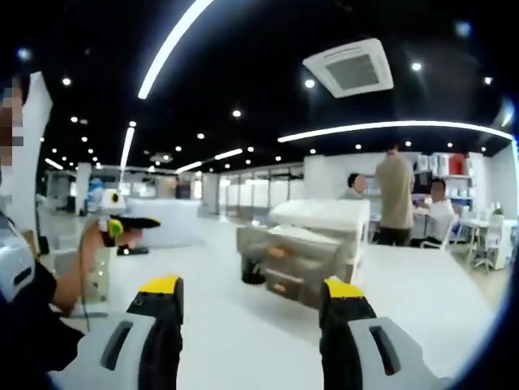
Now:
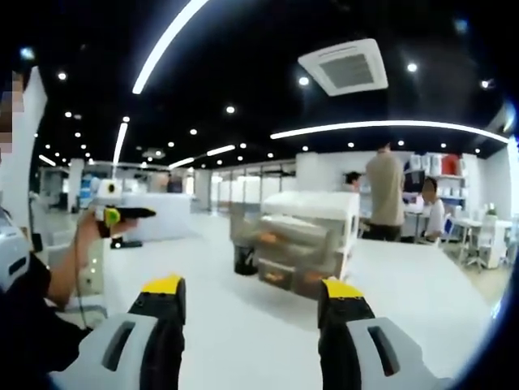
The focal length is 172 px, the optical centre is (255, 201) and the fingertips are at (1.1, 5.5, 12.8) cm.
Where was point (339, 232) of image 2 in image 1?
[348, 243]
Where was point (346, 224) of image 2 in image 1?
[357, 234]
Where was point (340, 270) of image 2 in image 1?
[349, 281]
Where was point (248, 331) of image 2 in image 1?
[253, 344]
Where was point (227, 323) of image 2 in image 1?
[232, 335]
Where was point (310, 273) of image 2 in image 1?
[318, 282]
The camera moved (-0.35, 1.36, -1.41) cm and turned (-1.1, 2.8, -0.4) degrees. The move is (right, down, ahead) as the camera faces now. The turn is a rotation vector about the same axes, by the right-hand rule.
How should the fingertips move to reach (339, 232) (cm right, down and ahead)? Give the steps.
In image 1: (348, 243)
Lens distortion: too large to triangulate
Estimated depth ~ 30.9 cm
Right of the camera ~ 16.7 cm
Down from the camera ~ 6.3 cm
Offset = (right, down, depth) - fingertips = (16.7, 6.3, 30.9) - (1.1, 5.5, 12.8) = (15.6, 0.8, 18.1) cm
Would the fingertips close on that exact spot? no
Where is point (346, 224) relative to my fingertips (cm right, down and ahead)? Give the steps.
In image 1: (357, 234)
Lens distortion: too large to triangulate
Estimated depth ~ 30.2 cm
Right of the camera ~ 17.9 cm
Down from the camera ~ 4.6 cm
Offset = (right, down, depth) - fingertips = (17.9, 4.6, 30.2) - (1.1, 5.5, 12.8) = (16.8, -0.9, 17.4) cm
Would the fingertips close on that exact spot? no
